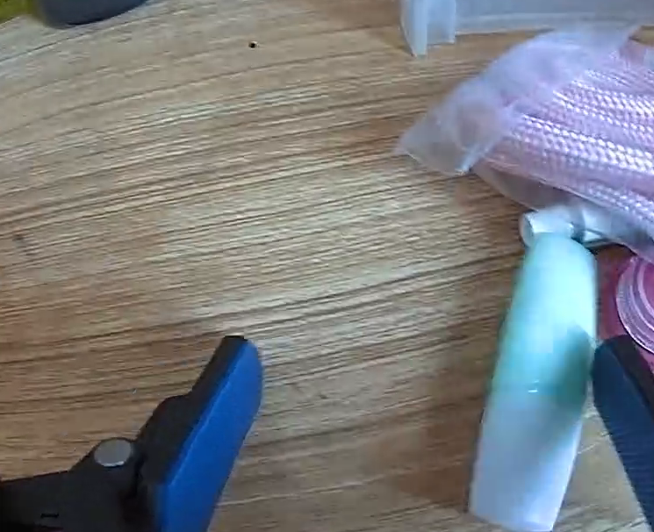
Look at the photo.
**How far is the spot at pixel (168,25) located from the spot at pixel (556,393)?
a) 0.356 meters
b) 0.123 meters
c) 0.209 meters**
c) 0.209 meters

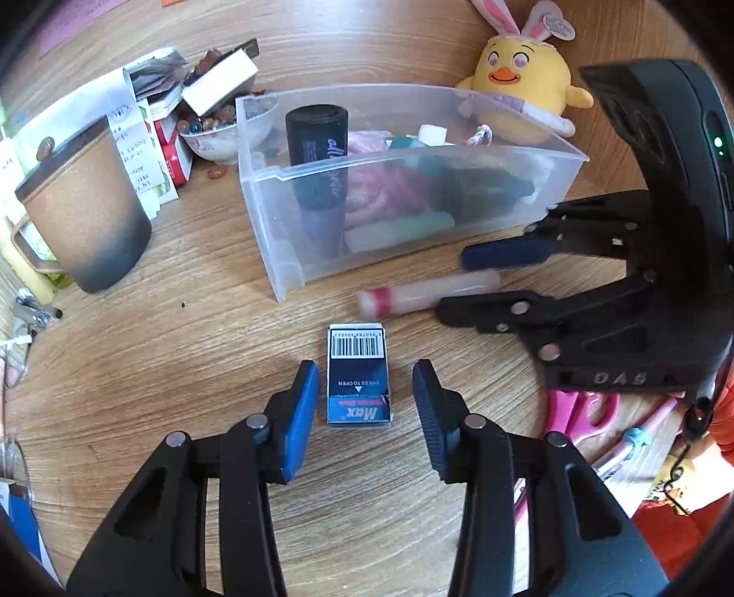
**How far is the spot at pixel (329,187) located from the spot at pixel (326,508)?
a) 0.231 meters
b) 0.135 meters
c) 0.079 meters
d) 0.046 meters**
b) 0.135 meters

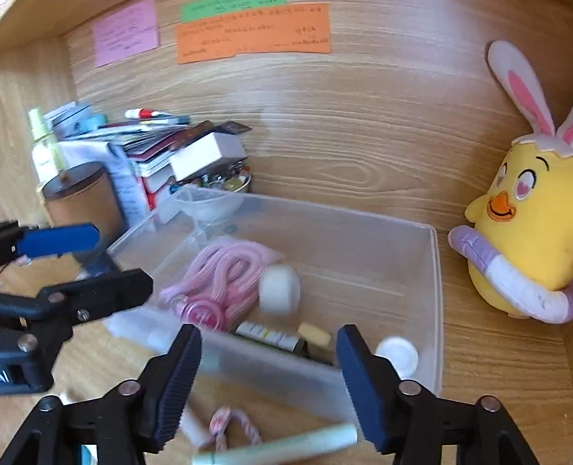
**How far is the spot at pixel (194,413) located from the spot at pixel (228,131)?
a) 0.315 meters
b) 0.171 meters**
a) 0.315 meters

